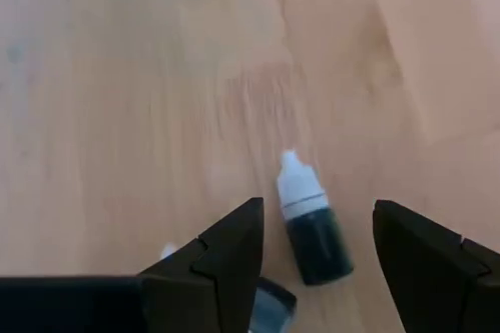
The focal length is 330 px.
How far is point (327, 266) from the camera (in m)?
0.110
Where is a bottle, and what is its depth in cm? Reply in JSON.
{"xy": [323, 261], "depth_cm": 11.0}
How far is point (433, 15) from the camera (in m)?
0.156
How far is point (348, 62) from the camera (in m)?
0.147
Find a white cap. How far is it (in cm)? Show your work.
Position in the image: (301, 192)
Endpoints: (277, 188), (315, 176)
Apparent size = √((315 − 277)² + (188 − 176)²) = 40 px
Real size ≈ 1.5 cm
Distance = focal length × real size ÷ apparent size = 330 × 1.5 ÷ 40 = 12.4 cm
